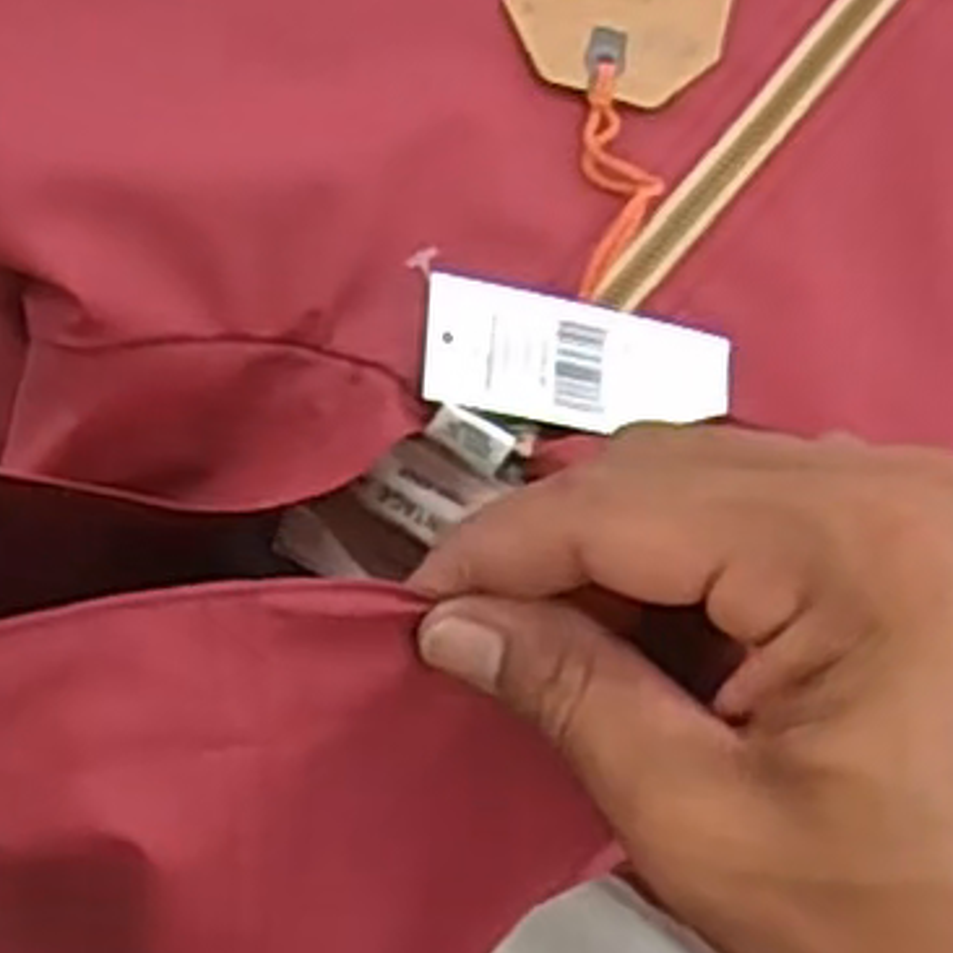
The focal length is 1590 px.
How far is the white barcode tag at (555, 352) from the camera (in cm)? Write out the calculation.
Opposite edges: (423, 334), (729, 402)
Actual size ≈ 7.7 cm
Apparent size = sqrt((729 - 423)^2 + (402 - 334)^2) = 313 px
Distance = focal length * actual size / apparent size = 1590 * 7.7 / 313 = 39.1 cm
